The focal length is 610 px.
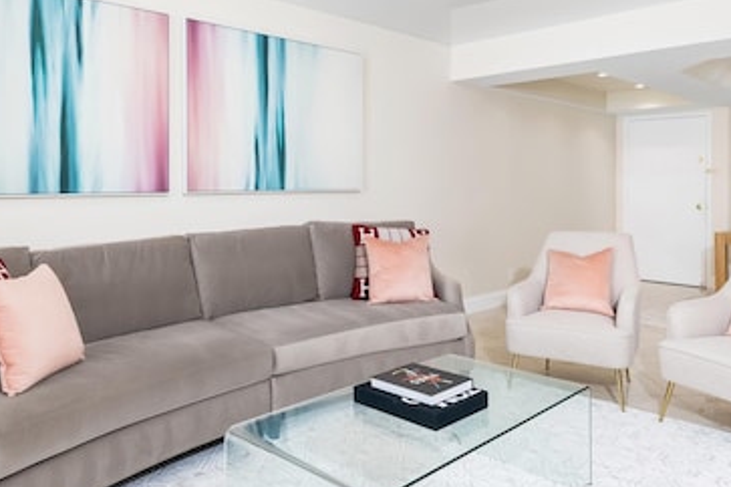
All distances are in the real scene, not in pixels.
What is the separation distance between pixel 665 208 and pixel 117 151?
6073 millimetres

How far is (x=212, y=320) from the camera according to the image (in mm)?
3102

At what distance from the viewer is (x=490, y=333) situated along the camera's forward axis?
15.5 feet

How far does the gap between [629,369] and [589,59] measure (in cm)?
218

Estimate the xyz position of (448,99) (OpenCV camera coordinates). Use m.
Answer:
(0.70, -1.23, 5.08)

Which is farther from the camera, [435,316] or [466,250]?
[466,250]

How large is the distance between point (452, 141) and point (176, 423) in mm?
3477

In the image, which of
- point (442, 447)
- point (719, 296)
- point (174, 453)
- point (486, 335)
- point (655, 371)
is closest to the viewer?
point (442, 447)

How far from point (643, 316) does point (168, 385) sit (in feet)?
13.8

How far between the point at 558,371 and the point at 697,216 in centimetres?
391

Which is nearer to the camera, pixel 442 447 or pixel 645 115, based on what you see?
pixel 442 447

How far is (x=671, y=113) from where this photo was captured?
22.4 feet

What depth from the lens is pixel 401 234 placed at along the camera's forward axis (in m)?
3.89

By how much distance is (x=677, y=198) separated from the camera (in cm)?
683

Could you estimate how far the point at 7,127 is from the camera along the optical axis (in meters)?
2.77

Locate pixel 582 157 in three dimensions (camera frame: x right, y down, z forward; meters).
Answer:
(2.45, -0.97, 6.77)

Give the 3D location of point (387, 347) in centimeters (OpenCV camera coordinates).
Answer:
(12, 53, 320)

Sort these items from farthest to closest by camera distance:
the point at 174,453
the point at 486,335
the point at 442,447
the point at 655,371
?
1. the point at 486,335
2. the point at 655,371
3. the point at 174,453
4. the point at 442,447

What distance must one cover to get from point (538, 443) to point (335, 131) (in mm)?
2457

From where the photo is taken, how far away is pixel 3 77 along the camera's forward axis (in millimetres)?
2736

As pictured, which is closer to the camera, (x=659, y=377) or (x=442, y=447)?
(x=442, y=447)

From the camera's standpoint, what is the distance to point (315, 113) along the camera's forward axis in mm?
4073

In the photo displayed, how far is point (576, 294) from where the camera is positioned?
3.48m
